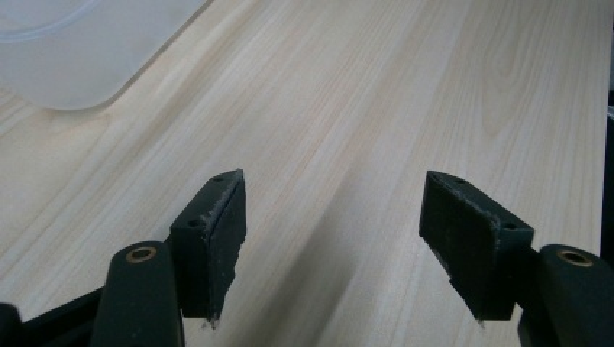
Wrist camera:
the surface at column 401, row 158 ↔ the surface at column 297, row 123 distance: 0.055 m
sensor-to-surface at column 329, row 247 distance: 0.134 m
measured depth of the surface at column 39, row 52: 0.128 m
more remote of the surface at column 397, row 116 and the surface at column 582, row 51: the surface at column 582, row 51
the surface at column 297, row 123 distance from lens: 0.156 m
